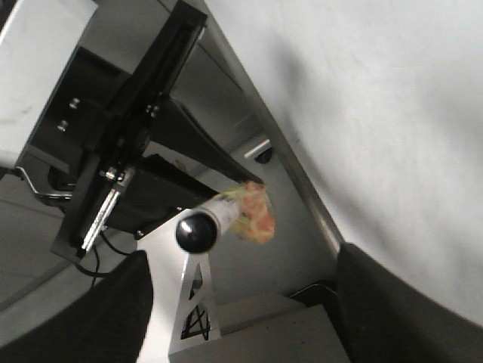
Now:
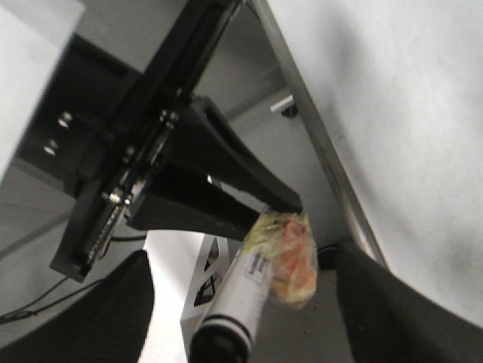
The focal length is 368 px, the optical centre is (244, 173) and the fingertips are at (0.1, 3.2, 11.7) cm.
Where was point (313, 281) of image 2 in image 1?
[272, 225]
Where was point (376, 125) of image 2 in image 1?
[321, 122]
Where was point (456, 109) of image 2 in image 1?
[371, 93]
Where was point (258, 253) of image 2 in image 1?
[226, 195]
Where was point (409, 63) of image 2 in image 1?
[336, 66]
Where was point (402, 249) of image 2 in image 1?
[352, 221]
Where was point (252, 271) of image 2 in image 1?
[221, 200]
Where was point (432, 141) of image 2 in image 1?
[360, 123]
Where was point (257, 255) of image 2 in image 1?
[225, 195]
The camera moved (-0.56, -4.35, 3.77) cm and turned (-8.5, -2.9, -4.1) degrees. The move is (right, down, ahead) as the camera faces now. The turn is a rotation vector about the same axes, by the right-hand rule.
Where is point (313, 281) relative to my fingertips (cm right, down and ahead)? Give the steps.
Same point in image 1: (272, 225)
Lens distortion: small
Corrected for the turn = (272, 225) rotated by (8.5, 2.9, 4.1) degrees = (289, 173)
Shift in y = 173 − 281 = -108 px
Pixels from centre = 173 − 173 = 0 px
Depth = (focal length × move down − pixels from centre × move ahead) / shift = (368 × (-4.35) − 0 × 3.77) / (-108) = (-1600.8 − 0) / (-108) = -1600.8 / (-108) = 14.8 cm
Right of the camera = (x − centre x) × depth / focal length = (313 − 244) × 14.8 / 368 = 2.8 cm
Down from the camera = (y − centre y) × depth / focal length = (281 − 173) × 14.8 / 368 = 4.3 cm
Offset = (right, down, depth) − fingertips = (2.8, 4.3, 14.8) − (0.1, 3.2, 11.7) = (2.7, 1.1, 3.1) cm
Is that point where the fingertips would close? no
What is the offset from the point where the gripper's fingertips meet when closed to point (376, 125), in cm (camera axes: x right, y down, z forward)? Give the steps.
Same point in image 1: (321, 122)
Lens distortion: small
Corrected for the turn = (321, 122) rotated by (8.5, 2.9, 4.1) degrees = (349, 70)
Shift in y = 70 − 125 = -55 px
Pixels from centre = 70 − 173 = -103 px
Depth = (focal length × move down − pixels from centre × move ahead) / shift = (368 × (-4.35) − (-103) × 3.77) / (-55) = (-1600.8 − (-388.31)) / (-55) = -1212.49 / (-55) = 22.0 cm
Right of the camera = (x − centre x) × depth / focal length = (376 − 244) × 22.0 / 368 = 7.9 cm
Down from the camera = (y − centre y) × depth / focal length = (125 − 173) × 22.0 / 368 = -2.9 cm
Offset = (right, down, depth) − fingertips = (7.9, -2.9, 22.0) − (0.1, 3.2, 11.7) = (7.8, -6.1, 10.3) cm
Is that point where the fingertips would close? no
